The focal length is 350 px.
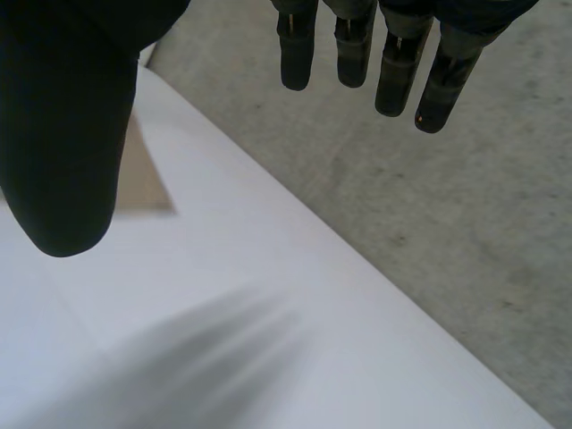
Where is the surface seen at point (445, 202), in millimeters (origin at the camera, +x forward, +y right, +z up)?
(620, 288, 16)

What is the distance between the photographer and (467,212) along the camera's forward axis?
0.604 m

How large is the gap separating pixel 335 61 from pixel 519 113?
1.114ft

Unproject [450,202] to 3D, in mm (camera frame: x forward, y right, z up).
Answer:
(616, 295, 16)

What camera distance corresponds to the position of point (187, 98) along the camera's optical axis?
883 millimetres

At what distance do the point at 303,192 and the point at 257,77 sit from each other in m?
0.280

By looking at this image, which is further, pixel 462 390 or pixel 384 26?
pixel 384 26

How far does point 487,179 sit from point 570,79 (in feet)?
0.599

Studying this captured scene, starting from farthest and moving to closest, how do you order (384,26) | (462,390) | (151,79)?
(151,79) → (384,26) → (462,390)

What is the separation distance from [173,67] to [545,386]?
3.340 ft

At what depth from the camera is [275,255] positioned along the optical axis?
51.7cm

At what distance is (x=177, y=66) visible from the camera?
2.926ft

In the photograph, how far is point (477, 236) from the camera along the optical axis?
599 mm

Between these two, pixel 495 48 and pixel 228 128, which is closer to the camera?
pixel 495 48

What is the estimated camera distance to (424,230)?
2.099 ft

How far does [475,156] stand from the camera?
595 millimetres

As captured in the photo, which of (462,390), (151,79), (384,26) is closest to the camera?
(462,390)

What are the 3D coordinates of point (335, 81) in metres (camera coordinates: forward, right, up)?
(0.700, 0.105, 0.259)

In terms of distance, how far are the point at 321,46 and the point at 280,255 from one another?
447 mm

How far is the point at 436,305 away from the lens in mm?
636

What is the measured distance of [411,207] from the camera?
2.125 feet

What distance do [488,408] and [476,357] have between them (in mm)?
124

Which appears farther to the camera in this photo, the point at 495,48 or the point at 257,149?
the point at 257,149
